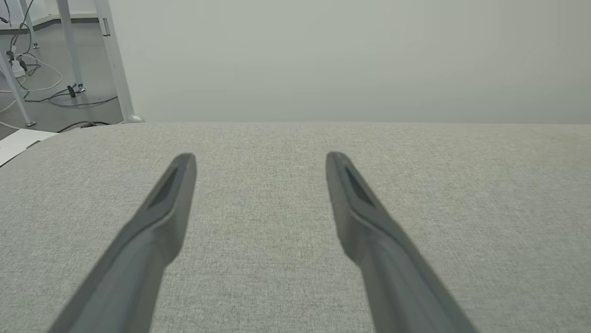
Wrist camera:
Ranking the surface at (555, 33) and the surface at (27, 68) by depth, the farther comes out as the surface at (27, 68).
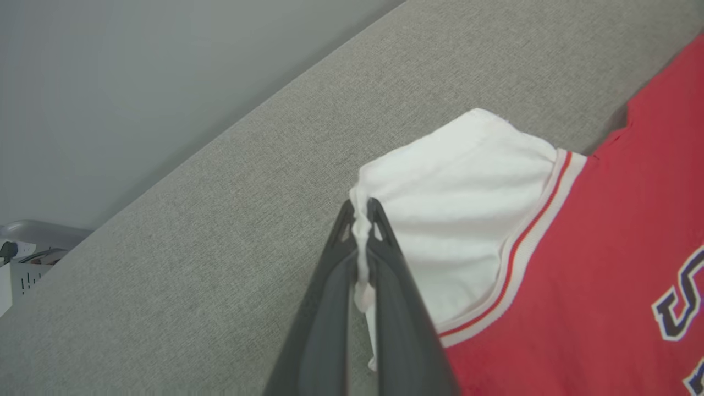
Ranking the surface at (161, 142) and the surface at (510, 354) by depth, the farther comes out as the surface at (161, 142).
